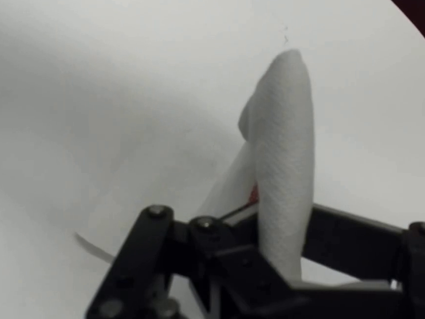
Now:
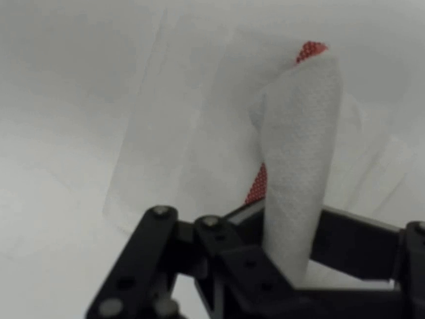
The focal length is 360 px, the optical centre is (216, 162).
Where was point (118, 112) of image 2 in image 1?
[67, 165]
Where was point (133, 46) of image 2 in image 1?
[83, 116]
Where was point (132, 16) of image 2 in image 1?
[85, 95]
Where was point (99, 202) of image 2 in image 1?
[41, 242]
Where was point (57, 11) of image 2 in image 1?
[20, 84]
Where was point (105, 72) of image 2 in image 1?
[58, 133]
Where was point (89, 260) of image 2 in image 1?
[26, 297]
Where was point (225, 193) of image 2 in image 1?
hidden
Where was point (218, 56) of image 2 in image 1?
[149, 128]
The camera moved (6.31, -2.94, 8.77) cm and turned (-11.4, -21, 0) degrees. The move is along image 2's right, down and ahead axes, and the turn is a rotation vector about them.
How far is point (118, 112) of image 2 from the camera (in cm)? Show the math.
Same point in image 1: (67, 165)
Lens distortion: small
Corrected for the turn = (67, 165) rotated by (11.4, 21, 0) degrees = (206, 94)
Disparity in x = 206 - 118 = 88 px
Pixels from centre = 206 - 216 = -10 px
Depth = (focal length * move right - pixels from centre * move ahead) / disparity = (360 * 6.31 - (-10) * 8.77) / 88 = (2271.6 - (-87.7)) / 88 = 2359.3 / 88 = 26.8 cm
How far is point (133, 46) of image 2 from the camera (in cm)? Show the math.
Same point in image 1: (83, 116)
Lens distortion: small
Corrected for the turn = (83, 116) rotated by (11.4, 21, 0) degrees = (218, 45)
Disparity in x = 218 - 133 = 85 px
Pixels from centre = 218 - 216 = 2 px
Depth = (focal length * move right - pixels from centre * move ahead) / disparity = (360 * 6.31 - 2 * 8.77) / 85 = (2271.6 - 17.54) / 85 = 2254.06 / 85 = 26.5 cm
